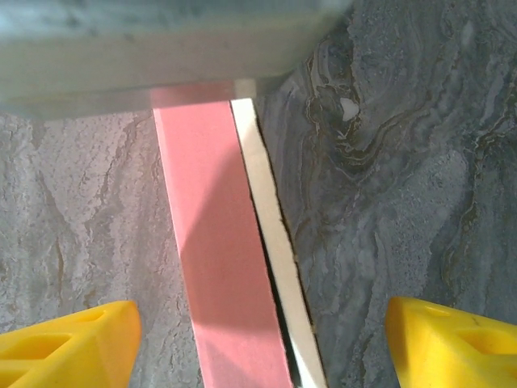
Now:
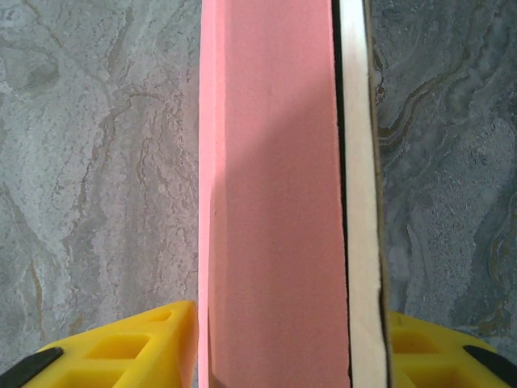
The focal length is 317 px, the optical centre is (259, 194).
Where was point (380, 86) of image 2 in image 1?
[358, 116]
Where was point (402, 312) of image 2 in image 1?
[368, 305]
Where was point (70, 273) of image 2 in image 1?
[89, 251]
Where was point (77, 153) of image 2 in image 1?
[103, 151]
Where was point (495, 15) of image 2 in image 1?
[452, 68]
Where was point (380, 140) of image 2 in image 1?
[354, 161]
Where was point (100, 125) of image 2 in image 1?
[124, 130]
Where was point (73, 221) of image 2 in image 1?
[95, 207]
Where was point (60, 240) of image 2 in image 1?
[83, 222]
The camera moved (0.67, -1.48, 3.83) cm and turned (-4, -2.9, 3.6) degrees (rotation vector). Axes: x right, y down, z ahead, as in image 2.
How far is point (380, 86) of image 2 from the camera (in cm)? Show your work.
Match in image 1: (358, 116)
Lens distortion: small
With the camera's turn undone = (358, 116) rotated by (4, 2.9, -3.6) degrees = (372, 84)
Shift in x = 372 − 380 = -8 px, too small to triangulate
Depth by eye ≈ 23.0 cm
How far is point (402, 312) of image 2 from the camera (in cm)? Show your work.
Match in image 1: (368, 305)
Lens distortion: small
With the camera's turn undone = (368, 305) rotated by (4, 2.9, -3.6) degrees = (390, 275)
Shift in y = 275 − 312 = -37 px
Pixels from centre = 275 − 194 = 81 px
Depth = (focal length × move down − pixels from centre × move ahead) ÷ shift = (317 × (-1.48) − 81 × 3.83) ÷ (-37) = (-469.16 − 310.23) ÷ (-37) = -779.39 ÷ (-37) = 21.1 cm
